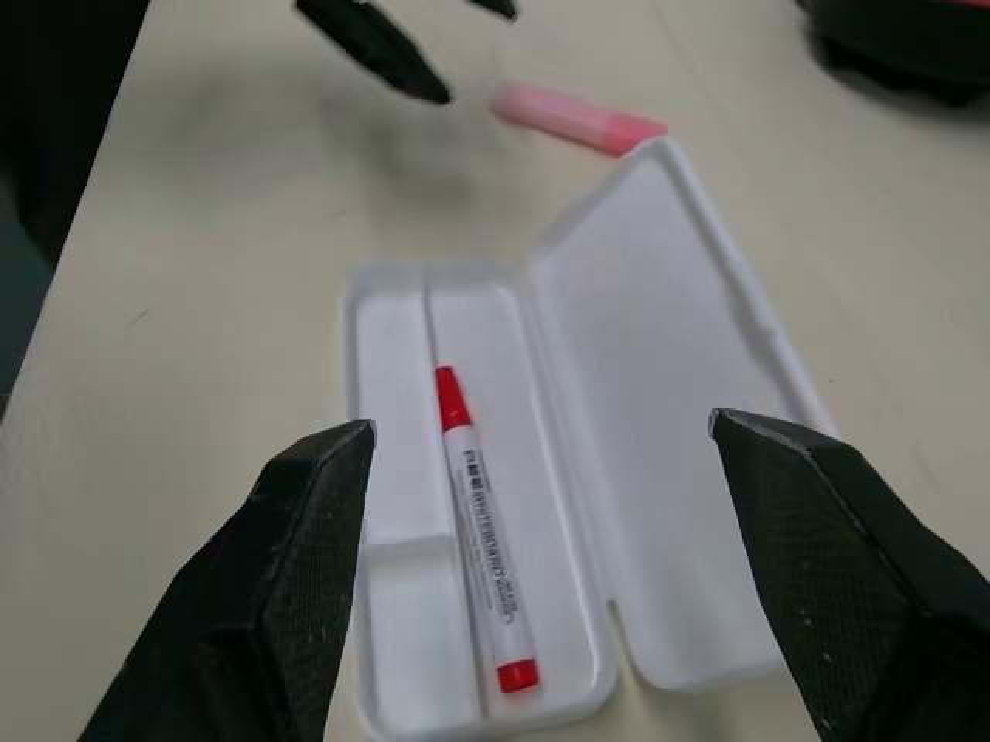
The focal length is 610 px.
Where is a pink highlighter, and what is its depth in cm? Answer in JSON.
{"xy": [607, 130], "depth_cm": 36.0}
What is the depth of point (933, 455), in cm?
27.2
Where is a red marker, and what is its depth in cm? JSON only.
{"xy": [500, 611], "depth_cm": 20.4}
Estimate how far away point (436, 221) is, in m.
0.324
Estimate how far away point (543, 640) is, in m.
0.209
